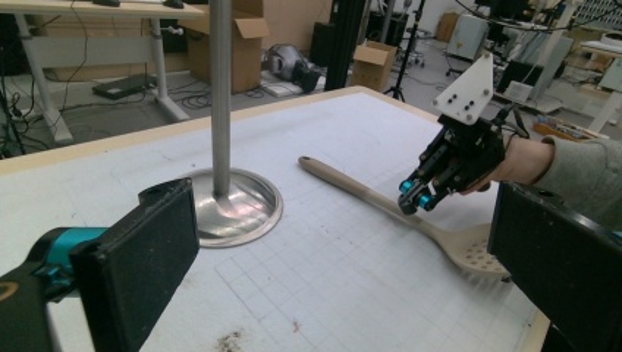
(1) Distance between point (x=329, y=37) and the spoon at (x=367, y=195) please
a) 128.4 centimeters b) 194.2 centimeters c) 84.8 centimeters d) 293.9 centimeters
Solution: d) 293.9 centimeters
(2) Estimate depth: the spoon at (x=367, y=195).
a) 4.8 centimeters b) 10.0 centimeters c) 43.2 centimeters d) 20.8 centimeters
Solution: c) 43.2 centimeters
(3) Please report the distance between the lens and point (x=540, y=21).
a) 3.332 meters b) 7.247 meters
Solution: a) 3.332 meters
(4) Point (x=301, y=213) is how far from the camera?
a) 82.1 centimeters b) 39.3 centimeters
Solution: b) 39.3 centimeters
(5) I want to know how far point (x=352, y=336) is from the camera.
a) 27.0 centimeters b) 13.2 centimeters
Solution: a) 27.0 centimeters
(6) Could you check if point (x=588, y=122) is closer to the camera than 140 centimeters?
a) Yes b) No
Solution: b) No
